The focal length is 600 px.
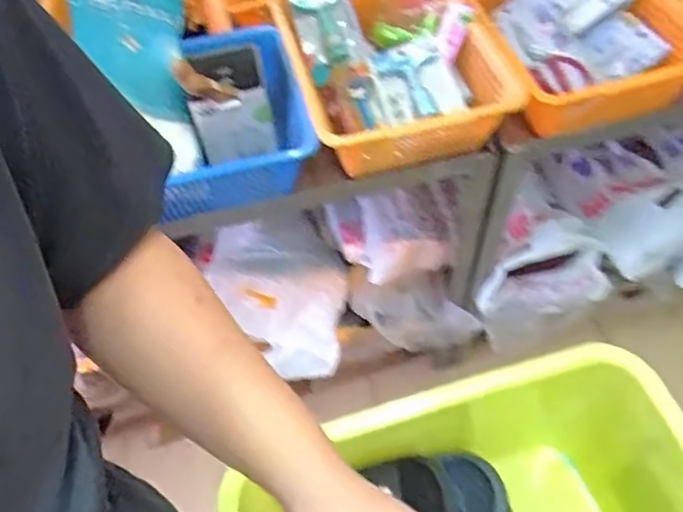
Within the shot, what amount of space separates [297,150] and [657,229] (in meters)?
0.844

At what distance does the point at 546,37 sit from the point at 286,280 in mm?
631

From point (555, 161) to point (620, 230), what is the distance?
9.80 inches

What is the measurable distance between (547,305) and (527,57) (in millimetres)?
539

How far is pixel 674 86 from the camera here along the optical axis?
82.3cm

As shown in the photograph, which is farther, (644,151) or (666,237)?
(644,151)

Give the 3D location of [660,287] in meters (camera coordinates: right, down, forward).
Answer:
(0.727, 0.072, 1.351)

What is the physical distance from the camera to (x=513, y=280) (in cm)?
124.1

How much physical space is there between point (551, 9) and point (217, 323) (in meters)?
0.809

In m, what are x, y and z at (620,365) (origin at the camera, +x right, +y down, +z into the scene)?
(0.317, 0.125, 0.674)

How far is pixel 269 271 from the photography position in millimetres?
1173

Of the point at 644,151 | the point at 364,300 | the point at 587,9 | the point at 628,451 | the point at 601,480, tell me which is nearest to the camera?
the point at 628,451

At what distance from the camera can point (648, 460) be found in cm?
71.6

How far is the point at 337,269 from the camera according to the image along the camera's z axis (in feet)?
3.958

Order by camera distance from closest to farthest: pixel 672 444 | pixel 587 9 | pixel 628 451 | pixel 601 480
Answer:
pixel 672 444, pixel 628 451, pixel 601 480, pixel 587 9

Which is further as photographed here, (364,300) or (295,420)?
(364,300)

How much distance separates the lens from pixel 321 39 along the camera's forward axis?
930 mm

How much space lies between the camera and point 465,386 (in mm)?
682

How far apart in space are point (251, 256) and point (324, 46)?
43.8cm

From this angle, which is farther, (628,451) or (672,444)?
(628,451)

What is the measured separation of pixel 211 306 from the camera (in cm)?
40.6

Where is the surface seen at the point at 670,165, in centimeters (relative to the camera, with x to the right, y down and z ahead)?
(80.0, -22.1, 143.8)

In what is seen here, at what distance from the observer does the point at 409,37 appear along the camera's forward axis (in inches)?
36.78
